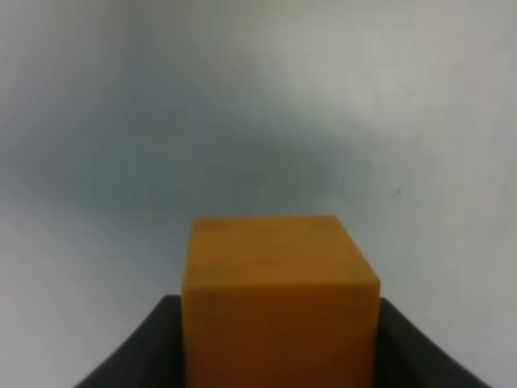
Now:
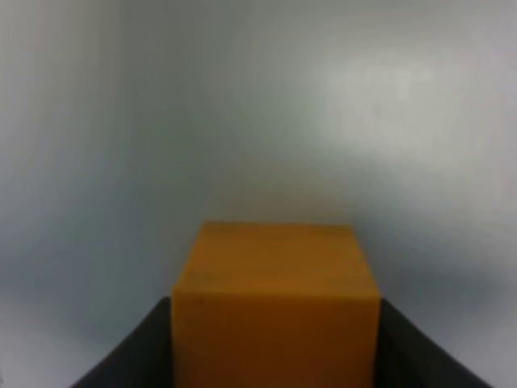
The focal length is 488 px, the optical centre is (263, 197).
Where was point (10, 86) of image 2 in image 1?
out of view
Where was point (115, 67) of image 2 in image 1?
out of view
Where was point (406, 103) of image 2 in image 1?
out of view
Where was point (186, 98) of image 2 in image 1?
out of view
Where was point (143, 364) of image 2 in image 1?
on the gripper
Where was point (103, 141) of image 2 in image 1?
out of view
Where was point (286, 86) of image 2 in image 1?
out of view
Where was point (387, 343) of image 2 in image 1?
on the gripper
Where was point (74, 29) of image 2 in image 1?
out of view
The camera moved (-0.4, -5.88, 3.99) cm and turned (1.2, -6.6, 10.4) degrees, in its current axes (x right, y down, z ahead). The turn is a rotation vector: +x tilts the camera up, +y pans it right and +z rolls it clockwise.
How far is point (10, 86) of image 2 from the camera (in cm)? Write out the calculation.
Same point in image 1: out of view, so can't triangulate
Depth: about 11.8 cm
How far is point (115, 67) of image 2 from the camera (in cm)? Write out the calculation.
Same point in image 1: out of view, so can't triangulate
Depth: about 11.7 cm
